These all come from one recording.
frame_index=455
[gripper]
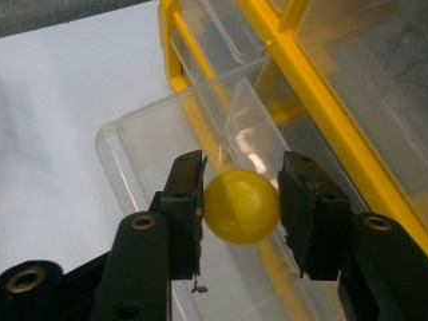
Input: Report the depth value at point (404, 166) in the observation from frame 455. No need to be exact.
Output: Roughly 11 centimetres.
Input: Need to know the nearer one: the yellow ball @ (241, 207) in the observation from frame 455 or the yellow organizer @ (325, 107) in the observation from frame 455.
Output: The yellow ball, it seems.
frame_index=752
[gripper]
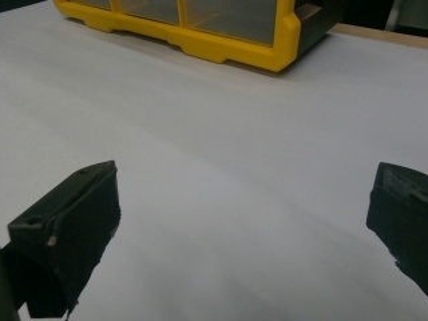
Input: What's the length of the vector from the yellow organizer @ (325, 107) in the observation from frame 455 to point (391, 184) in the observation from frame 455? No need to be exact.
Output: approx 4 centimetres
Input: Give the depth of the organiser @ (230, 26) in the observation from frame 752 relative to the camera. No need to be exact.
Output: I'd say 29 centimetres.
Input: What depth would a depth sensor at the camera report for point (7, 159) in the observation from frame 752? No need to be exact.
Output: 21 centimetres.
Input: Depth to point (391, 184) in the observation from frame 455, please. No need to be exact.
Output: Looks like 12 centimetres.
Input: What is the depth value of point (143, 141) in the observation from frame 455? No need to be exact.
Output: I'd estimate 13 centimetres.
